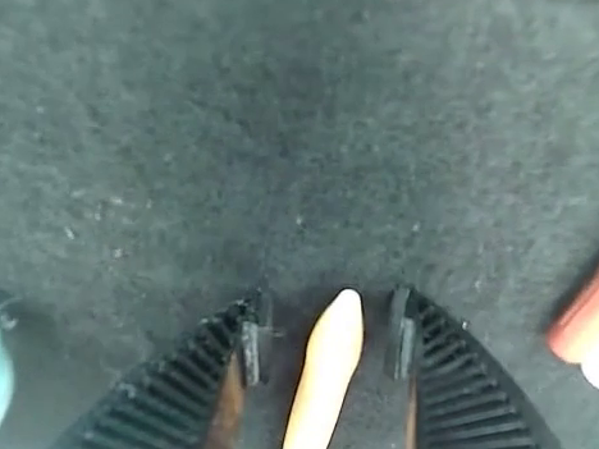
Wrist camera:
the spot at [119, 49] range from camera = 9 cm
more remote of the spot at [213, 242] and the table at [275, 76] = the spot at [213, 242]
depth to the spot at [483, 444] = 9 cm
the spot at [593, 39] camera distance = 8 cm
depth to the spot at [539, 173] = 10 cm
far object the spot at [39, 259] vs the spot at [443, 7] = the spot at [39, 259]
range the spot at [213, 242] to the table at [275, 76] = 4 cm
